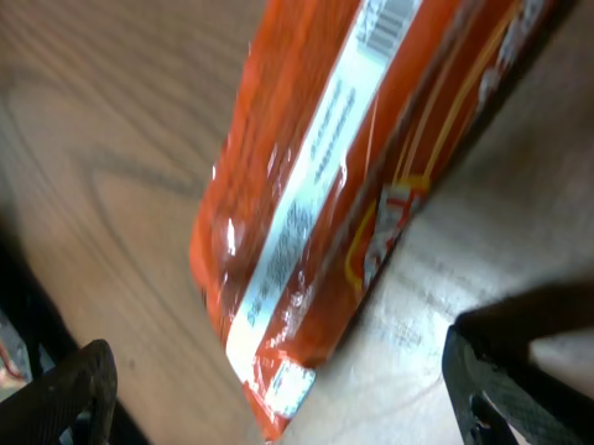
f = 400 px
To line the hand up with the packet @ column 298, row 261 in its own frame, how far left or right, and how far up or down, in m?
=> The sideways and vertical offset from the gripper's axis to the packet @ column 298, row 261 is 0.006 metres to the right and 0.024 metres up.
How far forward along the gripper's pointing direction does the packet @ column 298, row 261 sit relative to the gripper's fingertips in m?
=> About 0.008 metres.
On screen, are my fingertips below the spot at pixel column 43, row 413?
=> No.
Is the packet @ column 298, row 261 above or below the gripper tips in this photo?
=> The packet @ column 298, row 261 appears above the gripper tips in the photo.
